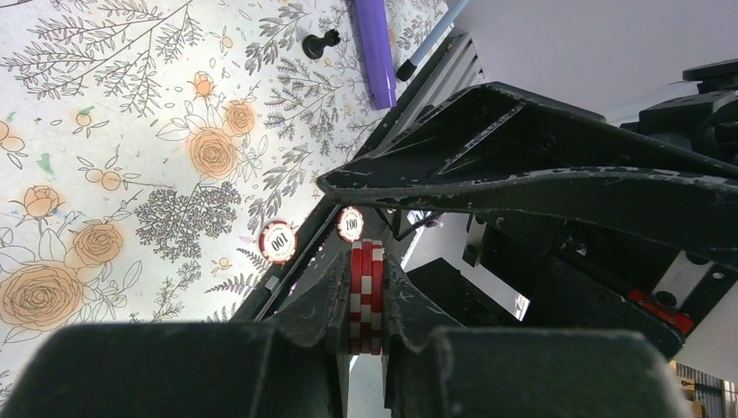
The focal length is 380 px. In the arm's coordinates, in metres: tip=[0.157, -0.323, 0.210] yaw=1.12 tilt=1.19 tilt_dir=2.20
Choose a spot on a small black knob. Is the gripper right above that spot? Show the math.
Small black knob: pixel (313, 43)
Spot straight below the gripper: (165, 253)
Offset right in the picture ~ 0.124 m
Offset up in the picture ~ 0.211 m
Picture right, in the arm's axes = (cos(yaw), sin(yaw)) = (cos(1.12), sin(1.12)) = (0.436, 0.900)
Picture up, in the arm's axes = (-sin(yaw), cos(yaw)) = (-0.900, 0.436)
Move = offset right * picture right + offset up * picture up = 0.124 * (0.436, 0.900) + 0.211 * (-0.900, 0.436) = (-0.136, 0.204) m
Goal = tip + move = (0.157, -0.323) + (-0.136, 0.204) = (0.021, -0.119) m
Length of the move = sqrt((-0.136)**2 + 0.204**2) = 0.245 m
Lined up (within 0.02 m)? 0.245 >= 0.02, so no
